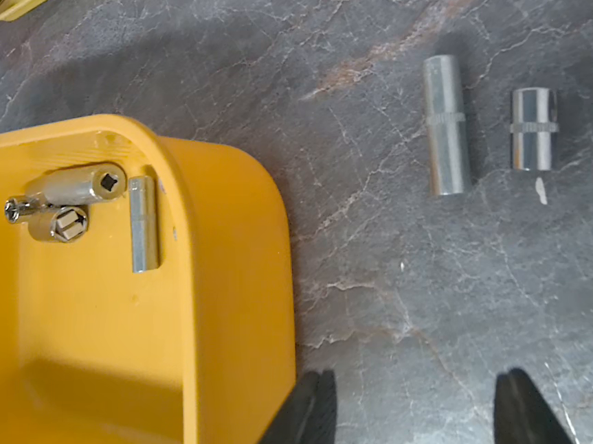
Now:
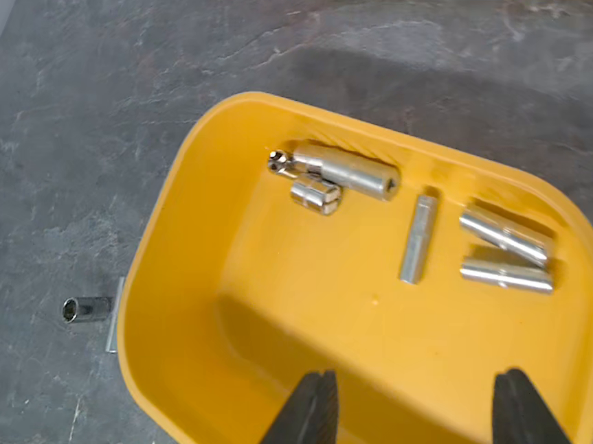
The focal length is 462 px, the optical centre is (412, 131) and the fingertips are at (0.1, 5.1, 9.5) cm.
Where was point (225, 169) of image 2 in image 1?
out of view
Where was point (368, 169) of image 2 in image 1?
[80, 177]
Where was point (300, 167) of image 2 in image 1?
[35, 204]
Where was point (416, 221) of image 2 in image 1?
[133, 207]
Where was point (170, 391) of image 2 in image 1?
out of view
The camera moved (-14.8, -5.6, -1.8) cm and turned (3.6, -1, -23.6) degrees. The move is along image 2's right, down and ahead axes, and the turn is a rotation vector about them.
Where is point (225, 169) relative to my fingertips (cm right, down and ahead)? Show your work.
Same point in image 1: out of view, so can't triangulate
Depth ≈ 29.5 cm
Right of the camera = (x - centre x) * depth / focal length = (225 - 412) * 29.5 / 462 = -11.9 cm
Down from the camera = (y - centre y) * depth / focal length = (169 - 131) * 29.5 / 462 = 2.4 cm
Offset = (right, down, depth) - fingertips = (-11.9, 2.4, 29.5) - (0.1, 5.1, 9.5) = (-12.0, -2.7, 20.0) cm
Between the fingers? no
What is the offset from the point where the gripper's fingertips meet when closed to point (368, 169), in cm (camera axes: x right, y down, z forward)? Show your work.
Same point in image 1: (80, 177)
Lens distortion: small
With the camera's turn undone = (80, 177) rotated by (-3.6, 1, 23.6) degrees = (96, 71)
Shift in x = 96 - 368 = -272 px
Pixels from centre = 96 - 412 = -316 px
Depth = (focal length * move right - pixels from centre * move ahead) / shift = (462 * (-14.8) - (-316) * (-1.8)) / (-272) = (-6837.6 - 568.8) / (-272) = -7406.4 / (-272) = 27.2 cm
Right of the camera = (x - centre x) * depth / focal length = (368 - 412) * 27.2 / 462 = -2.6 cm
Down from the camera = (y - centre y) * depth / focal length = (169 - 131) * 27.2 / 462 = 2.2 cm
Offset = (right, down, depth) - fingertips = (-2.6, 2.2, 27.2) - (0.1, 5.1, 9.5) = (-2.7, -2.9, 17.7) cm
Between the fingers? no
